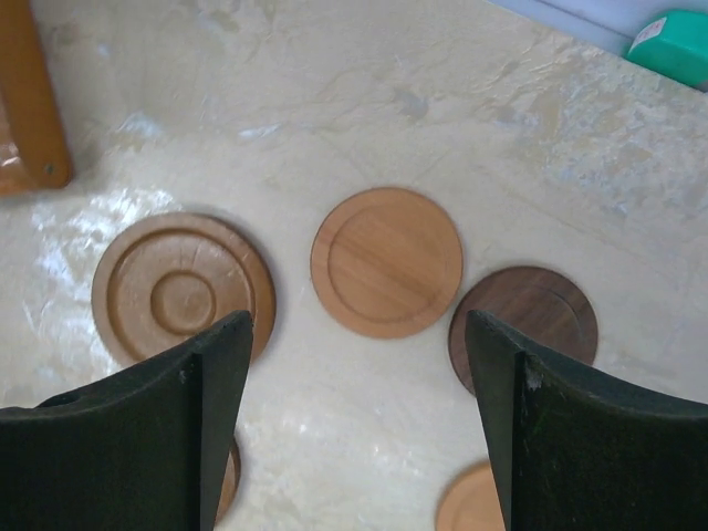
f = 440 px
the spot at pixel (621, 173) camera depth: 25.6 cm
spatial distance the spot at pixel (667, 367) to the spot at pixel (540, 168): 14.8 cm
distance from camera to the spot at pixel (184, 316): 26.4 cm
the spot at pixel (170, 320) distance from lens: 26.4 cm
the spot at pixel (540, 168) camera depth: 25.6 cm
camera range to the spot at pixel (462, 349): 26.3 cm
